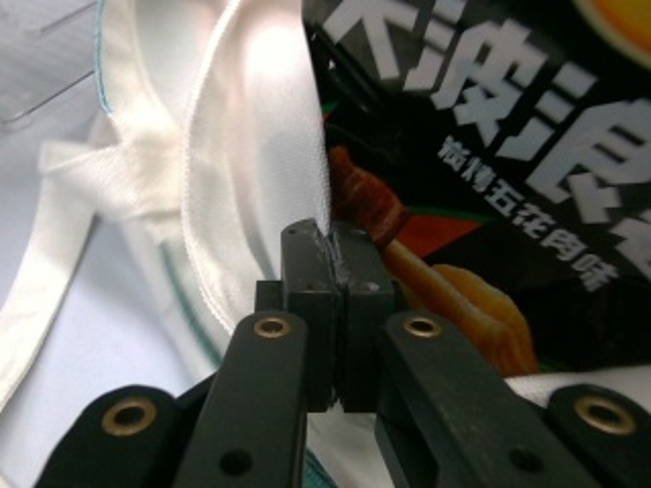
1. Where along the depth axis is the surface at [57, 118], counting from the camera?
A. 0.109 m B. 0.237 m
B. 0.237 m
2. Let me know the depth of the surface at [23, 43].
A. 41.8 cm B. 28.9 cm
B. 28.9 cm
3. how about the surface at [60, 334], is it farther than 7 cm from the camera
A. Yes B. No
A. Yes
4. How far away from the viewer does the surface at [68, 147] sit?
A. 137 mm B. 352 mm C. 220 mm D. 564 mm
C. 220 mm
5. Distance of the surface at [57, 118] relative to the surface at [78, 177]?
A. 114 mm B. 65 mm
B. 65 mm
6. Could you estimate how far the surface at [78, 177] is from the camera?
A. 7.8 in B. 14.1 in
A. 7.8 in
